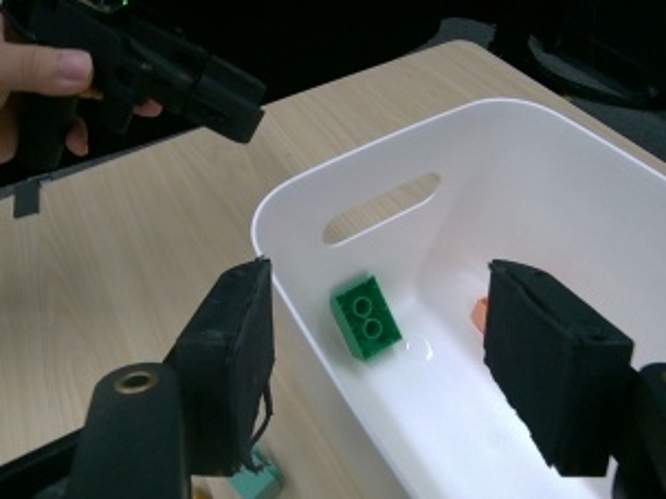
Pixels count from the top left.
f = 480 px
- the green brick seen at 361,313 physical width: 34 millimeters.
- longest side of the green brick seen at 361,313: 50 millimeters.
